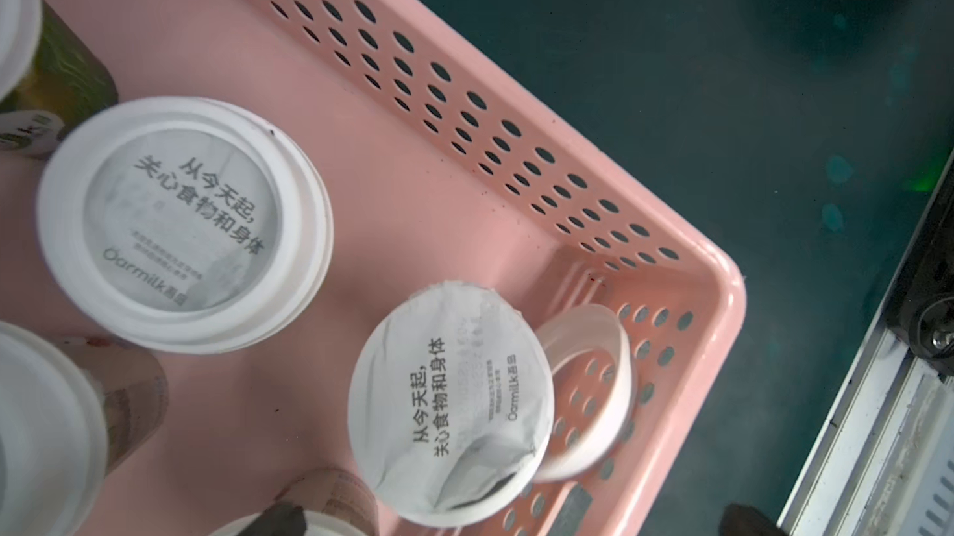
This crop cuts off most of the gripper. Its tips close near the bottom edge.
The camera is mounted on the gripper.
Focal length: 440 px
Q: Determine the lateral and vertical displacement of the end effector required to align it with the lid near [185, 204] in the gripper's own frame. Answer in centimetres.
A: Left by 9.4 centimetres, up by 5.1 centimetres
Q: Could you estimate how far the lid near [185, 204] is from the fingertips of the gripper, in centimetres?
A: 12.1 centimetres
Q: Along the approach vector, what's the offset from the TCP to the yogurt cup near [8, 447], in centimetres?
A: 1.8 centimetres
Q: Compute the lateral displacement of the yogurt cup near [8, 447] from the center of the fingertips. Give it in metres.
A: Left by 0.126 metres
